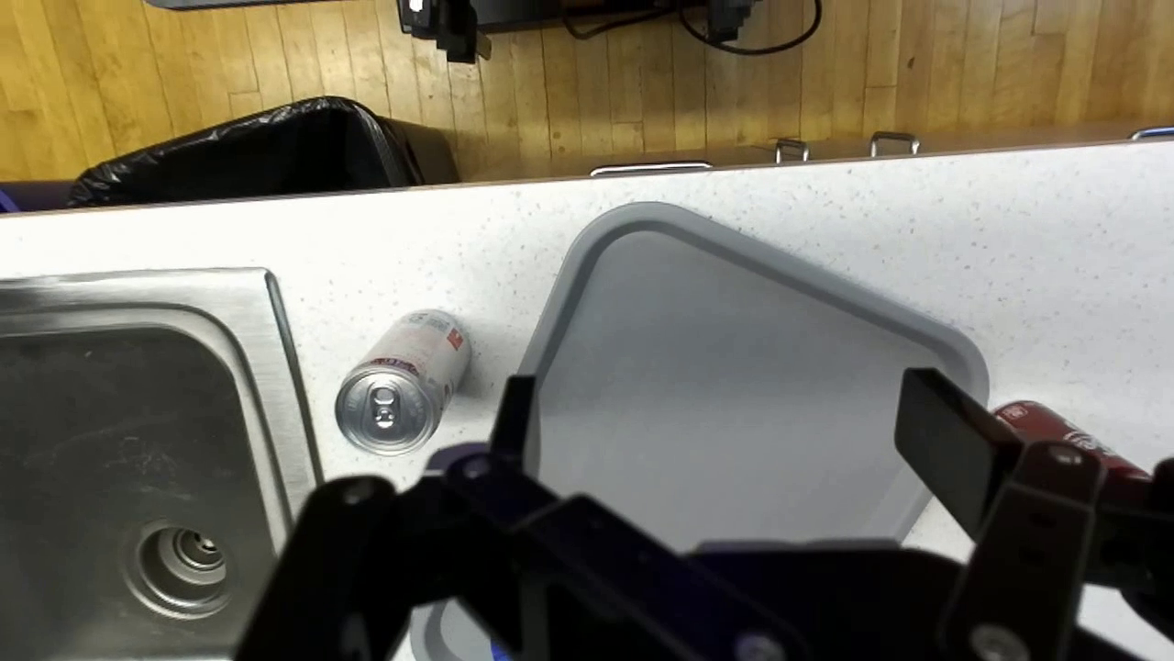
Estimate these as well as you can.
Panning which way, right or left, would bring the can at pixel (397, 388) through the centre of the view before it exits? left
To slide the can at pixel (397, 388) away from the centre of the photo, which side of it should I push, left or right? right
